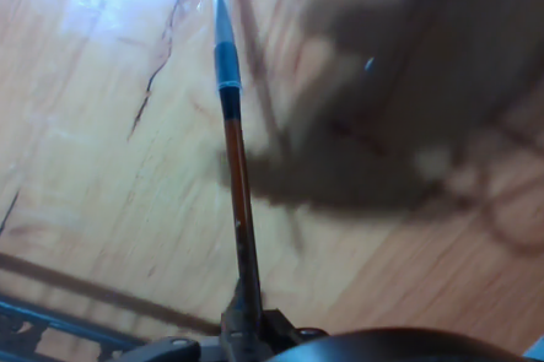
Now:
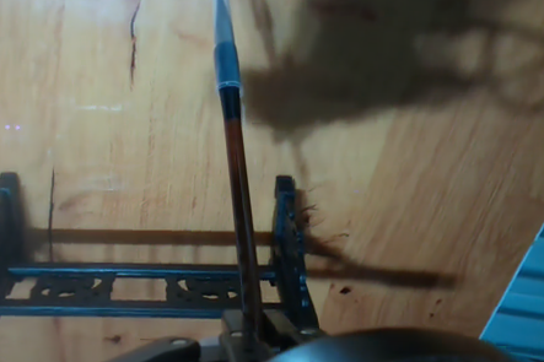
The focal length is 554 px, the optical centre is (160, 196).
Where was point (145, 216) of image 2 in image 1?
[96, 268]
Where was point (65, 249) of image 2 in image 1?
[0, 277]
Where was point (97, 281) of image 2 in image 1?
[26, 325]
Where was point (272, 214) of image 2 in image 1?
[223, 307]
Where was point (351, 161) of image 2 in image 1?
[317, 281]
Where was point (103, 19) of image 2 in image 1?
[125, 62]
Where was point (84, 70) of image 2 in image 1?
[86, 105]
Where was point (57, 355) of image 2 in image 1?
out of view
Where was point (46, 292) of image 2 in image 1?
out of view
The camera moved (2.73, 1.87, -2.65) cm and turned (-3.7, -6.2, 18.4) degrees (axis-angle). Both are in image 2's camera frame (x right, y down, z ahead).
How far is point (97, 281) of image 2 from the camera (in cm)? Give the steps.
Same point in image 1: (26, 325)
Lens distortion: small
With the camera's turn undone = (26, 325) rotated by (3.7, 6.2, -18.4) degrees = (129, 312)
Parallax in x = 129 - 97 = 32 px
Pixels from centre = 129 - 160 = -31 px
Depth = (focal length * move right - pixels from centre * move ahead) / parallax = (554 * 2.73 - (-31) * (-2.65)) / 32 = (1512.42 - 82.15) / 32 = 1430.27 / 32 = 44.7 cm
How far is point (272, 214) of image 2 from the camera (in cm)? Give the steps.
Same point in image 1: (223, 307)
Lens distortion: small
With the camera's turn undone = (223, 307) rotated by (3.7, 6.2, -18.4) degrees = (310, 237)
Parallax in x = 310 - 272 = 38 px
Pixels from centre = 310 - 160 = 150 px
Depth = (focal length * move right - pixels from centre * move ahead) / parallax = (554 * 2.73 - 150 * (-2.65)) / 38 = (1512.42 - (-397.5)) / 38 = 1909.92 / 38 = 50.3 cm
